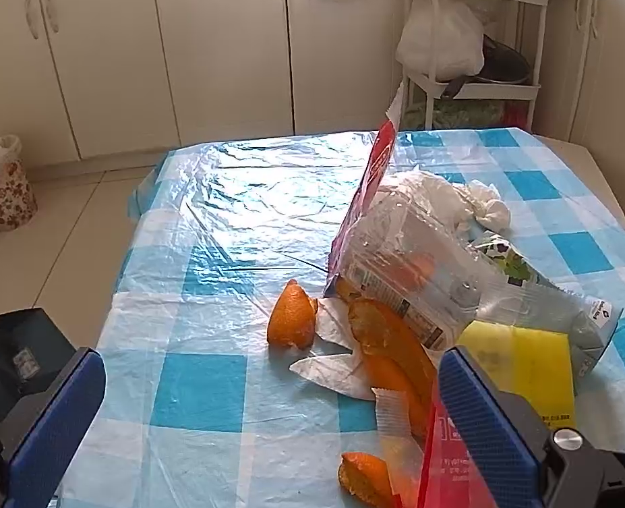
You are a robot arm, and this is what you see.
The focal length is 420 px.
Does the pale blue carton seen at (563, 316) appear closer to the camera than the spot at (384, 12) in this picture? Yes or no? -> yes
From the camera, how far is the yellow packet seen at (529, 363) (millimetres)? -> 196mm
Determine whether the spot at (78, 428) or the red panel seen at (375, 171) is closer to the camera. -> the spot at (78, 428)
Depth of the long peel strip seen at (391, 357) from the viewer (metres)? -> 0.237m
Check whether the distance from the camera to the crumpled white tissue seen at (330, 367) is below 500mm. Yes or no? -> yes
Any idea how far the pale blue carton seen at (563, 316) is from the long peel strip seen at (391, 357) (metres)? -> 0.107m
